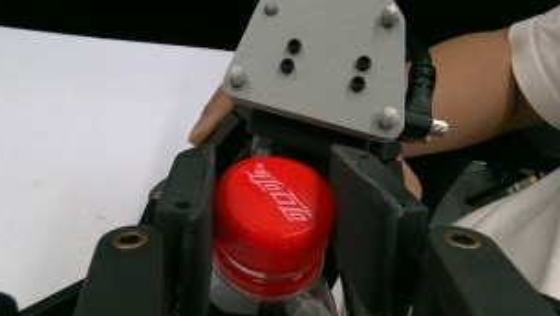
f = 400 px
**Does the surface at (385, 83) lie beyond 0.3 meters of the camera?**
no

**Okay, how far behind the red cap at (273, 210) does the surface at (200, 81) sit in m? No need to be exact.**
about 0.38 meters

**Is the surface at (97, 130) farther from the camera than the surface at (335, 103), or is it the other way around?**
the surface at (97, 130)

**For this image, determine the depth of the surface at (478, 55). [m] No need to be exact.**
about 0.36 meters

